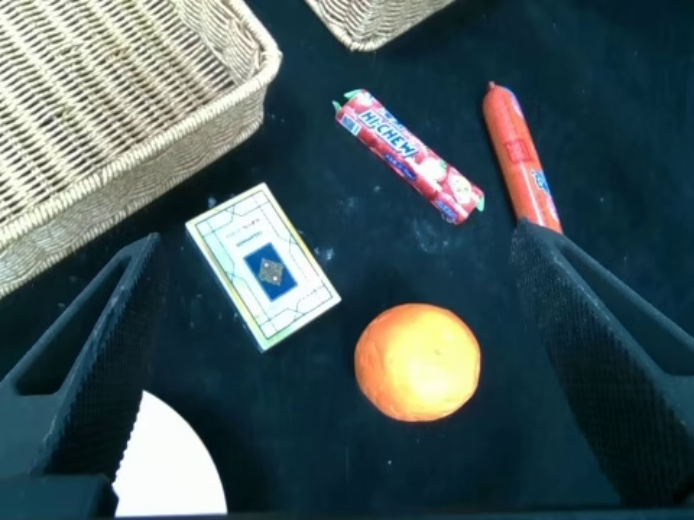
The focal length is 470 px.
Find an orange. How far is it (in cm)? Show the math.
Pixel: (417, 353)
Edge pixels: (354, 362), (479, 362)
Span in pixels = 479 - 354 = 125 px
Physical span ≈ 7.1 cm
Distance = focal length × physical span / span in pixels = 470 × 7.1 / 125 = 26.7 cm
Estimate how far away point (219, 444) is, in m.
0.281
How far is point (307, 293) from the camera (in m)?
0.300
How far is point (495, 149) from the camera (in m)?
0.385
